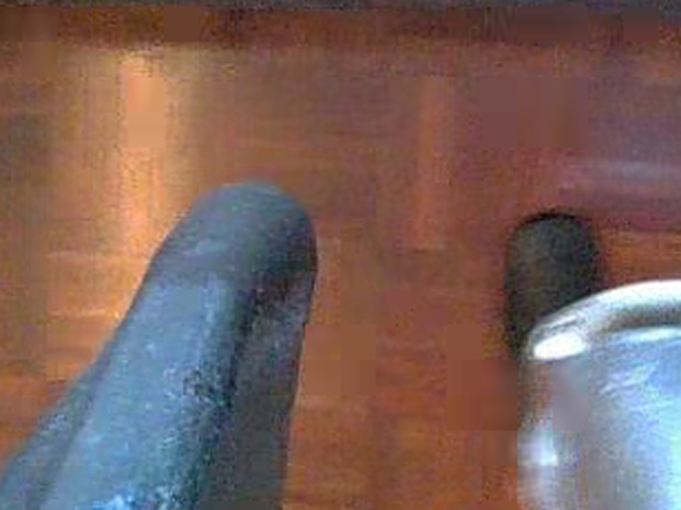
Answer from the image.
Input: How far away from the viewer does the spot at (396, 449) sit?
Output: 0.690 m
Input: How far away from the viewer does the spot at (677, 153) sit?
Output: 0.610 m
Input: How far away from the viewer does the spot at (9, 475) sit?
Output: 0.064 m
